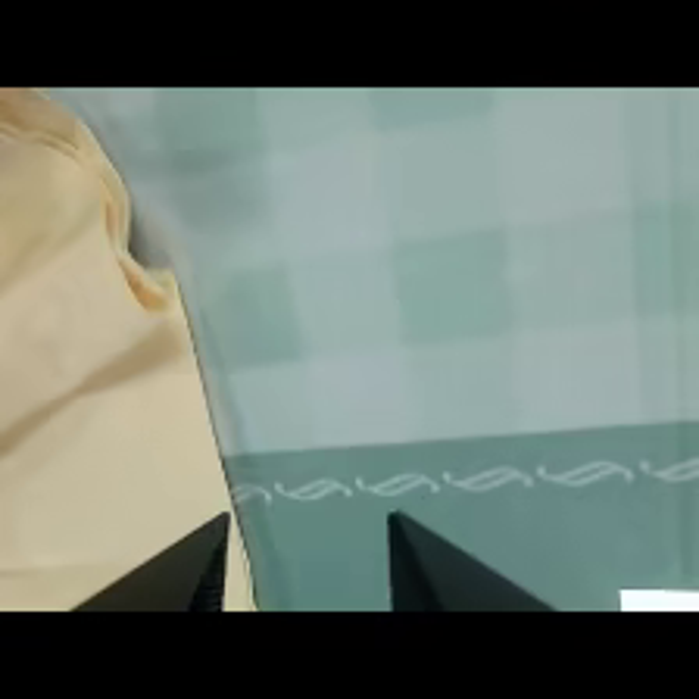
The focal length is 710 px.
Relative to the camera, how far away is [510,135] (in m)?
0.251

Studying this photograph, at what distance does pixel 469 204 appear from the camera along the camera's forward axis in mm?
262

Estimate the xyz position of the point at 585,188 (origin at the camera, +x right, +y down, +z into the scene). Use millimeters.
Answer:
(98, -70, 251)

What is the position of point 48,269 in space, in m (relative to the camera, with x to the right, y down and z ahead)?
(-0.109, -0.050, 0.305)

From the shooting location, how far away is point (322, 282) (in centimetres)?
28.5

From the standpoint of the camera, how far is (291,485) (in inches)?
12.68

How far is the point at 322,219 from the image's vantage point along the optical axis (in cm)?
27.6

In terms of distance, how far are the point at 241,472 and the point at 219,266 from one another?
0.095 m

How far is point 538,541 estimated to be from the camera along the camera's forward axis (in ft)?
0.988

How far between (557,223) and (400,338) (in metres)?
0.071

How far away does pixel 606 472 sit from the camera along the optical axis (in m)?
0.284

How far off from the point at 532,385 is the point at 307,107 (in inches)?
5.34

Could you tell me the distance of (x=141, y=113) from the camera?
0.919ft

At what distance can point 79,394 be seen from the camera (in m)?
0.330

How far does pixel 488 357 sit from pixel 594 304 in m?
0.043

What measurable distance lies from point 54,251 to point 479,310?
0.590 feet

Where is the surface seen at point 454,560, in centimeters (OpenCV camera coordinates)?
(3.3, 3.8, 15.8)

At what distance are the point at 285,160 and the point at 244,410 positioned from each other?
0.107 meters
